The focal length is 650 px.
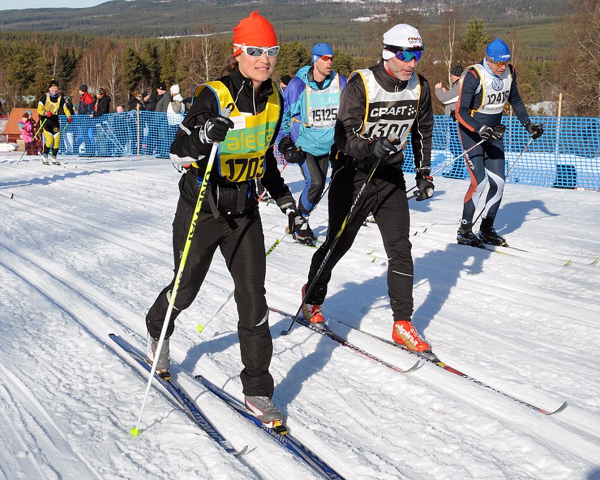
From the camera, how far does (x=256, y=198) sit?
3.52m

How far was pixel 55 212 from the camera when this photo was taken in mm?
9477

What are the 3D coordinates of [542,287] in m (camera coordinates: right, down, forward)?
(2.22, 0.44, 5.98)

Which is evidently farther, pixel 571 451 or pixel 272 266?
pixel 272 266

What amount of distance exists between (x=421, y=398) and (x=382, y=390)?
24cm

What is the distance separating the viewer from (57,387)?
3750mm

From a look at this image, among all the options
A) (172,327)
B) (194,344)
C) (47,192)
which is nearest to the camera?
(172,327)

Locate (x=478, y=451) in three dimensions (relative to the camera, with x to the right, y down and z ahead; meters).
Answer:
(0.86, 1.02, 3.15)

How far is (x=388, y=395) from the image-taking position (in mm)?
3779

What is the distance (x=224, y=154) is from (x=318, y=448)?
153 cm

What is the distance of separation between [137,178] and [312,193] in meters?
6.63

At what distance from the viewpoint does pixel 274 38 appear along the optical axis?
3244mm

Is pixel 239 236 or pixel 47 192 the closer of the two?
pixel 239 236

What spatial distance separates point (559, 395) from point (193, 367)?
7.24 ft

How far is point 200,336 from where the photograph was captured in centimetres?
468

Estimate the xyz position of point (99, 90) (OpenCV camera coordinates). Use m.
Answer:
(-5.91, -4.42, 19.31)

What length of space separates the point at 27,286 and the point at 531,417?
4332 mm

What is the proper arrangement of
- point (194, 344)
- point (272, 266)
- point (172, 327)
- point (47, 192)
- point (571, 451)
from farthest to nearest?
point (47, 192) > point (272, 266) > point (194, 344) > point (172, 327) > point (571, 451)

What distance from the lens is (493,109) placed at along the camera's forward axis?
705 cm

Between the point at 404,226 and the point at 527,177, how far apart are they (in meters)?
8.71

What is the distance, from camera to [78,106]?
20.6 metres

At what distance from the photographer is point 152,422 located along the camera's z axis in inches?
133

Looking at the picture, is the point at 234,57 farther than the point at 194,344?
No
